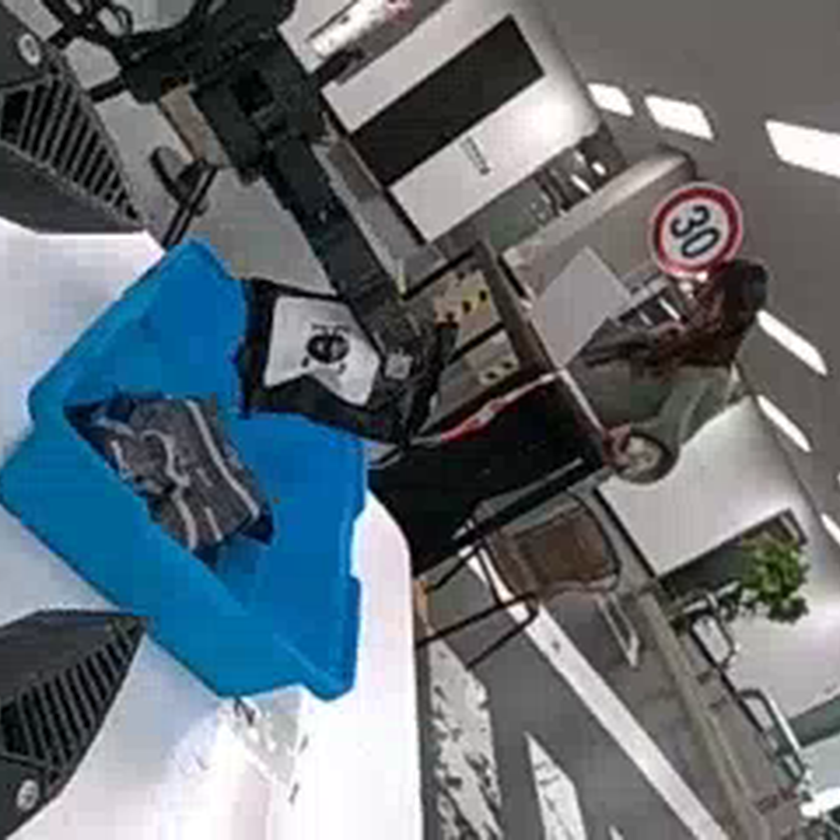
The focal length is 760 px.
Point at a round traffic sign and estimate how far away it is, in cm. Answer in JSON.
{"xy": [694, 218], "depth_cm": 356.5}
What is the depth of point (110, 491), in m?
0.365
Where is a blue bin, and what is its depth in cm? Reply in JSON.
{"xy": [253, 621], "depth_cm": 39.6}
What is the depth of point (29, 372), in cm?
46.9
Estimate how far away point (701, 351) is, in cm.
210.8
